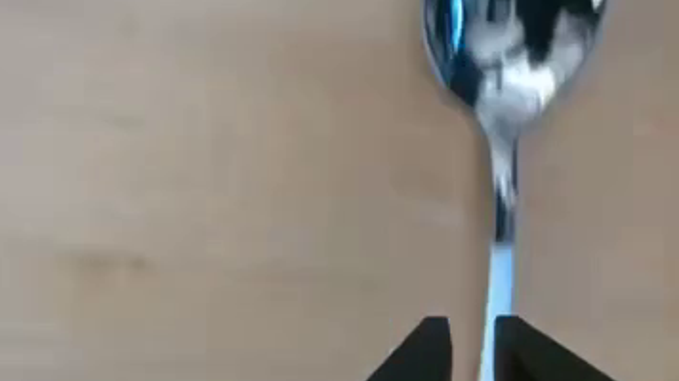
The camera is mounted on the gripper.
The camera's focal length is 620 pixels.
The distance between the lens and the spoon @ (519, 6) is 107 millimeters.
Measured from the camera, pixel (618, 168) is 119 millimeters away.
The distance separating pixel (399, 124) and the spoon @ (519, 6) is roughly 30 millimeters.
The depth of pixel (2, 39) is 116 millimeters.
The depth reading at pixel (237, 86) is 118 millimeters.
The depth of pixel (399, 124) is 119 millimeters.
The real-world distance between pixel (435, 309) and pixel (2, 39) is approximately 92 millimeters.
